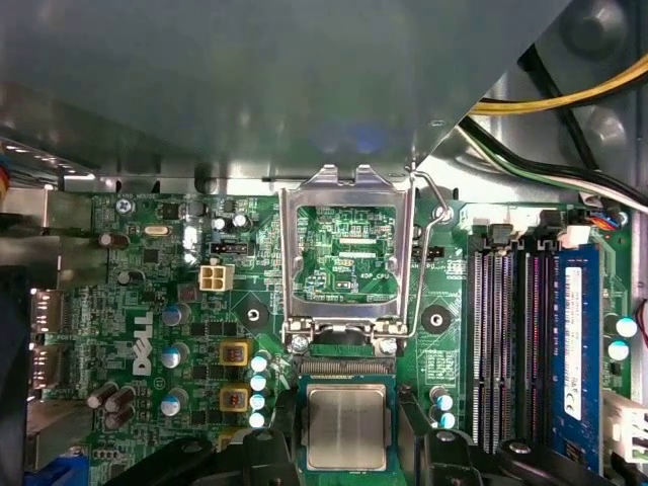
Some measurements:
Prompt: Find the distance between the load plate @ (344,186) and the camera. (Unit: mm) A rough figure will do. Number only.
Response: 141

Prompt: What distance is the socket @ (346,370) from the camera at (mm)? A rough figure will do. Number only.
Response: 156

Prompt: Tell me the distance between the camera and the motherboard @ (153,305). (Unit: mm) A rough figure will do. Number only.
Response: 167

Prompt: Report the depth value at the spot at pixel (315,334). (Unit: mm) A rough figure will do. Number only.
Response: 162

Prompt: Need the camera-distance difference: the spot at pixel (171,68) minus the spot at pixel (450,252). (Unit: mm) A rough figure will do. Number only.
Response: -91

